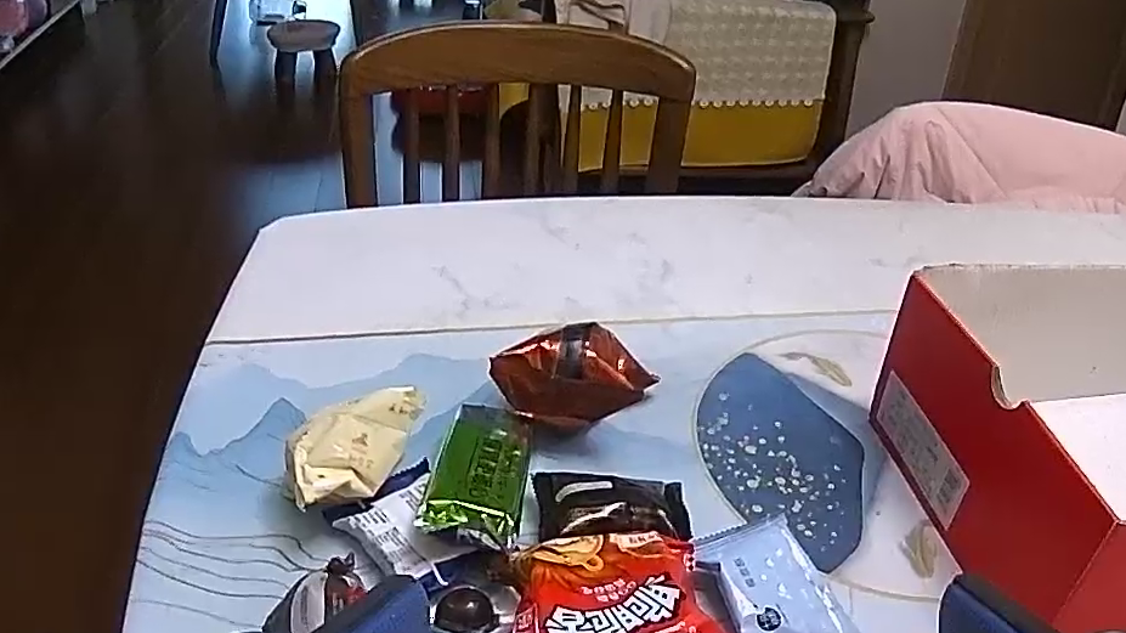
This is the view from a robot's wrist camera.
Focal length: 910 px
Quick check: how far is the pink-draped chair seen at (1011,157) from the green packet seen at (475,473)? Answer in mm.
I'd say 830mm.
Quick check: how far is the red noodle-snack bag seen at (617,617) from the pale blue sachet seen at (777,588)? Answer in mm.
I'd say 88mm.
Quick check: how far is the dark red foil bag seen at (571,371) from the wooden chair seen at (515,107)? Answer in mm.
I'd say 1842mm.
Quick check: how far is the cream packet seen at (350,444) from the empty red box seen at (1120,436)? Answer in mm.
I'd say 496mm.
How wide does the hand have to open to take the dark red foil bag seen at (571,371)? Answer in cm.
Somewhere near 7.2cm.
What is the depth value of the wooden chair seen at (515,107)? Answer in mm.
Around 2167mm.
